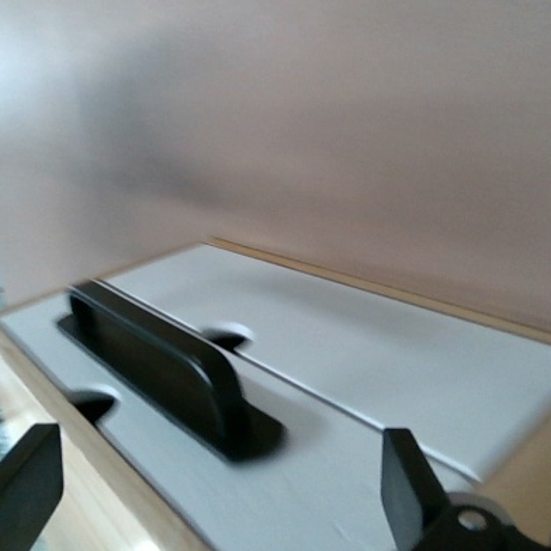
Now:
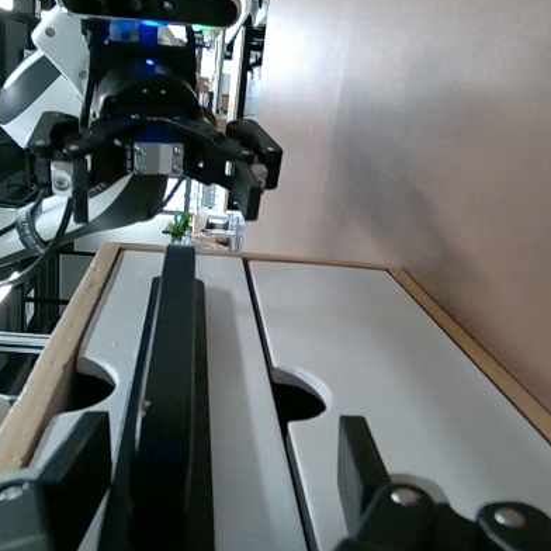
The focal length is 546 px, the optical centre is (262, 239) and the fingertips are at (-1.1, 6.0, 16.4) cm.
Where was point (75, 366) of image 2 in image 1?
[65, 400]
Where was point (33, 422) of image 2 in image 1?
[92, 433]
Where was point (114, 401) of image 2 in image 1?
[127, 401]
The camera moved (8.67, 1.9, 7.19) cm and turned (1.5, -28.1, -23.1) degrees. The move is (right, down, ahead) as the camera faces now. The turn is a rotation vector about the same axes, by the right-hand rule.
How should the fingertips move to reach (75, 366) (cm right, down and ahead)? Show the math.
Match in image 1: (65, 400)
Lens distortion: small
With the camera's turn undone = (65, 400) rotated by (-1.5, 28.1, 23.1) degrees = (287, 370)
Parallax in x = 287 − 75 = 212 px
Pixels from centre = 287 − 262 = 25 px
Depth = (focal length × move right − pixels from centre × move ahead) ÷ parallax = (546 × 8.67 − 25 × 7.19) ÷ 212 = (4733.82 − 179.75) ÷ 212 = 4554.07 ÷ 212 = 21.5 cm
Right of the camera = (x − centre x) × depth ÷ focal length = (75 − 262) × 21.5 ÷ 546 = -7.4 cm
Down from the camera = (y − centre y) × depth ÷ focal length = (366 − 239) × 21.5 ÷ 546 = 5.0 cm
Offset = (right, down, depth) − fingertips = (-7.4, 5.0, 21.5) − (-1.1, 6.0, 16.4) = (-6.3, -1.0, 5.1) cm
Would closing now pinch that exact spot? no
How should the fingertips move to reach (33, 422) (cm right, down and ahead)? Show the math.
Match in image 1: (92, 433)
Lens distortion: small
With the camera's turn undone = (92, 433) rotated by (-1.5, 28.1, 23.1) degrees = (296, 411)
Parallax in x = 296 − 33 = 263 px
Pixels from centre = 296 − 262 = 34 px
Depth = (focal length × move right − pixels from centre × move ahead) ÷ parallax = (546 × 8.67 − 34 × 7.19) ÷ 263 = (4733.82 − 244.46) ÷ 263 = 4489.36 ÷ 263 = 17.1 cm
Right of the camera = (x − centre x) × depth ÷ focal length = (33 − 262) × 17.1 ÷ 546 = -7.2 cm
Down from the camera = (y − centre y) × depth ÷ focal length = (422 − 239) × 17.1 ÷ 546 = 5.7 cm
Offset = (right, down, depth) − fingertips = (-7.2, 5.7, 17.1) − (-1.1, 6.0, 16.4) = (-6.1, -0.3, 0.7) cm
Would closing now pinch that exact spot? no
